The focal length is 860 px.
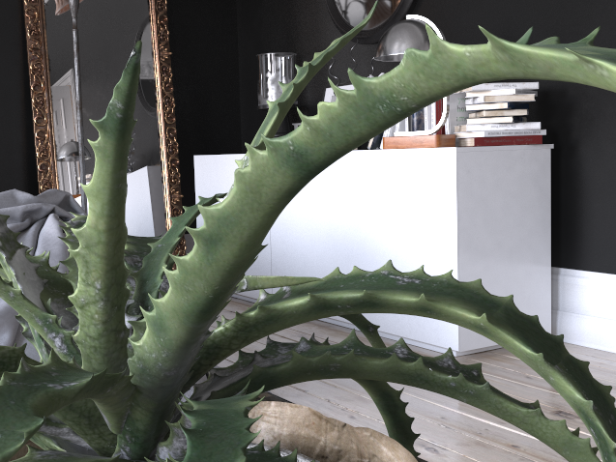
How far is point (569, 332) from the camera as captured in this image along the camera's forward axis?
388cm

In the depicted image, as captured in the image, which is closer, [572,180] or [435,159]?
[435,159]

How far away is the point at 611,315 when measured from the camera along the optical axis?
3717 millimetres

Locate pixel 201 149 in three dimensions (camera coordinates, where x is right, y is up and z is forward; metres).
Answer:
(-0.76, 0.59, 6.11)

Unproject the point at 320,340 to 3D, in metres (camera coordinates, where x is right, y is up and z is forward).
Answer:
(0.06, -0.51, 4.04)

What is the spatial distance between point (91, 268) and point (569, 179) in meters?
3.79

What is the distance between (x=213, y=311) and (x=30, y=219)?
286 centimetres

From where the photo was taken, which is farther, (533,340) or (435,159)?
(435,159)

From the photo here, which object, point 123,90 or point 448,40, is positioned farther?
point 448,40

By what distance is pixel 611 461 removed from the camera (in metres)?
0.26

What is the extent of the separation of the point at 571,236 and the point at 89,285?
380 centimetres

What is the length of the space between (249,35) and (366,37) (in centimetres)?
143

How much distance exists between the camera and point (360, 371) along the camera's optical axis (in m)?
0.35

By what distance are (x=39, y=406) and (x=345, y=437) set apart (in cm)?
22

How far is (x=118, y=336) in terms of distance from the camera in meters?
0.31

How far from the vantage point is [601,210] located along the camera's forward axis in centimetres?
374

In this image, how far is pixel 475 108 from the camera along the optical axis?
375 cm

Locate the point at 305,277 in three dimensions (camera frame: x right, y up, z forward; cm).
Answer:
(0, -2, 30)

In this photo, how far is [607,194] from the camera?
3.71 m

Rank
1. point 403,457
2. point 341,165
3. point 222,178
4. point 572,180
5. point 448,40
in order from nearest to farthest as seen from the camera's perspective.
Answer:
point 403,457 → point 572,180 → point 341,165 → point 448,40 → point 222,178

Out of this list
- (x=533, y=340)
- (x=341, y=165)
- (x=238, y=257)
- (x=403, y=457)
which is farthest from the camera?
(x=341, y=165)

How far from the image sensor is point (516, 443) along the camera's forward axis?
2.61 m

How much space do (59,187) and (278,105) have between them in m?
5.30
